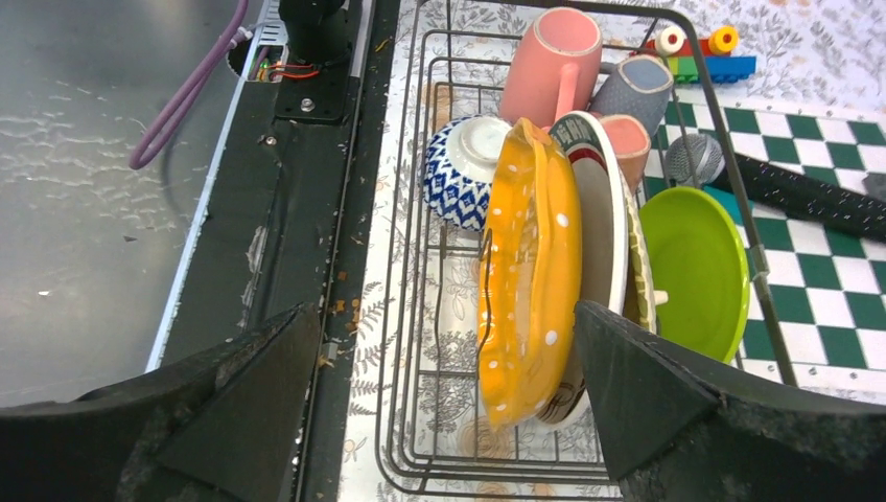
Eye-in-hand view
If the goal is alignment with the white plate at (577,131), is the correct sideways move for the gripper right or left?
Answer:
right
which object is closer to the fingertips, the lime-green plate at (693,241) or the pink mug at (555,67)? just the name please.
Answer:
the lime-green plate
moving the gripper 0.3 m forward: do the fingertips end up past the white plate at (577,131)?
Answer:
yes
Starting from the white plate at (577,131), which way in the image do you go to reach the lime-green plate at (693,241): up or down?
Answer:
down
